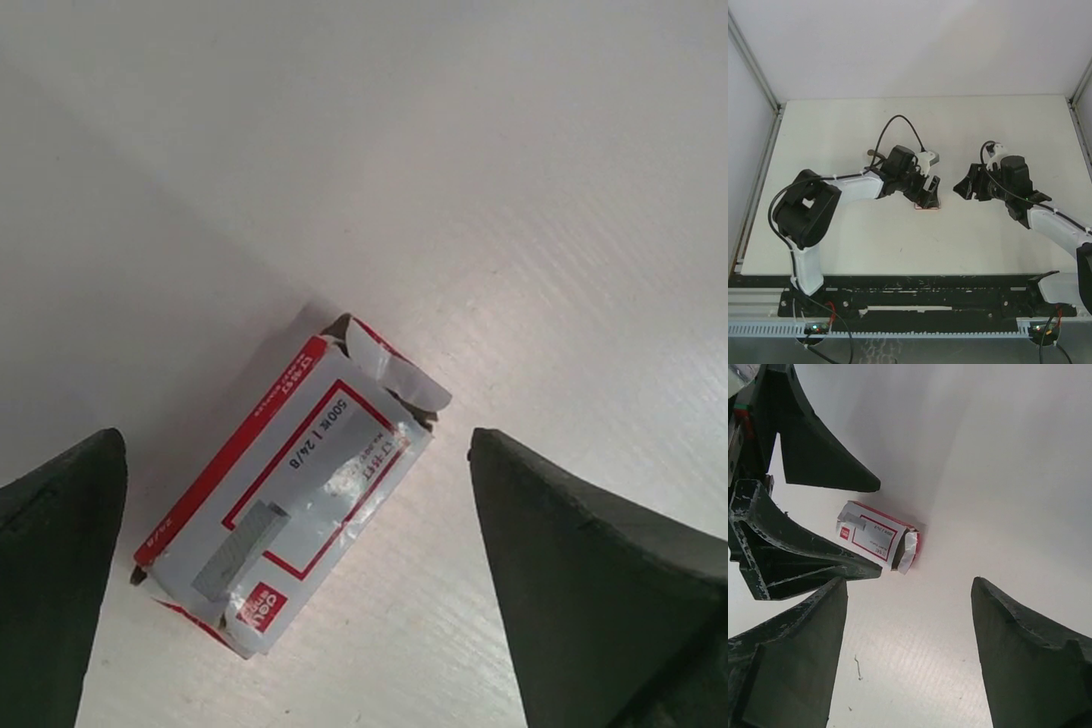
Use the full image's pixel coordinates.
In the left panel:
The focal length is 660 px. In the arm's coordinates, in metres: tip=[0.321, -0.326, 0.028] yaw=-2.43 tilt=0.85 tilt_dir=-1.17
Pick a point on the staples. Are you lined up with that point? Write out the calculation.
Staples: pixel (288, 493)
Where the gripper would land if it went straight down: (297, 445)
Error right in the picture ≈ -0.003 m
Error up in the picture ≈ -0.011 m
Picture right, in the arm's axes = (cos(yaw), sin(yaw)) = (cos(-2.43), sin(-2.43)) = (-0.757, -0.653)
Picture up, in the arm's axes = (-sin(yaw), cos(yaw)) = (0.653, -0.757)
Move = error right · picture right + error up · picture up = -0.003 · (-0.757, -0.653) + (-0.011) · (0.653, -0.757) = (-0.005, 0.010) m
Goal = tip + move = (0.321, -0.326) + (-0.005, 0.010) = (0.316, -0.316) m
Distance to move = √((-0.005)² + 0.010²) = 0.011 m
Lined up (within 0.02 m)? 0.011 < 0.02, so yes
